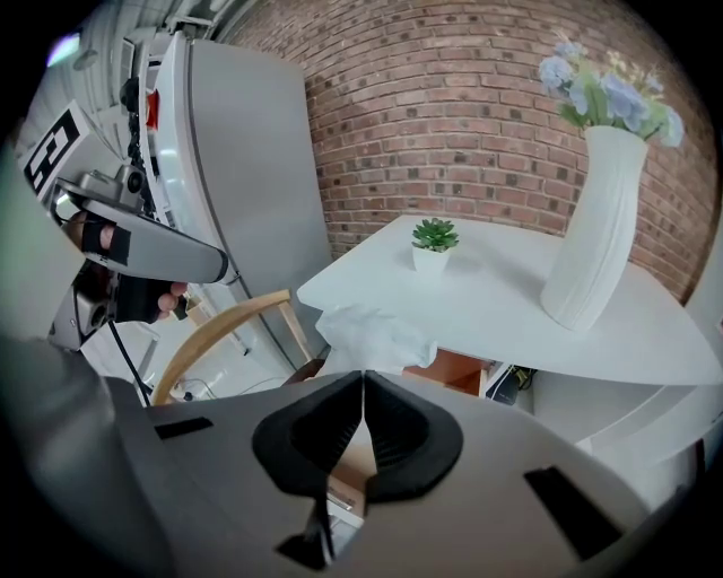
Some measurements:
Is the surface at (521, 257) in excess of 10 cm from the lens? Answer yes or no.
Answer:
Yes
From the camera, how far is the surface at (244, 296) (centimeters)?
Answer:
Roughly 52.2 cm
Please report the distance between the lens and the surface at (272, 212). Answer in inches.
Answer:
Roughly 22.5 in
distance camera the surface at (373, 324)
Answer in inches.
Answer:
Roughly 5.3 in
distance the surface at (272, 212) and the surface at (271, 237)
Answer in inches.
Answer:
Roughly 3.7 in
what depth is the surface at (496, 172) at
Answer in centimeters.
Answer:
Roughly 44.3 cm
